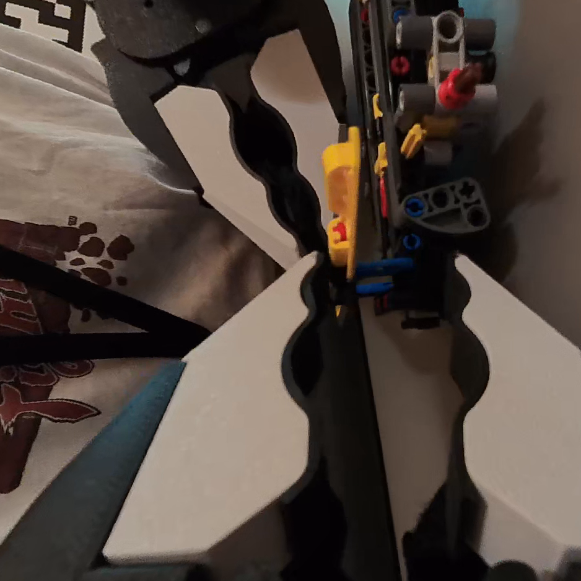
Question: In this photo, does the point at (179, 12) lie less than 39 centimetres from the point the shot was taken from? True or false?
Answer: True.

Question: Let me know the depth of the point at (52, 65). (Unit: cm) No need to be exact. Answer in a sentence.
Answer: The camera is 41 centimetres from the point at (52, 65).

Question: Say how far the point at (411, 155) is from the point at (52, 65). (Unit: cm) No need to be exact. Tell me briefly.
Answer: Straight line: 36 centimetres.

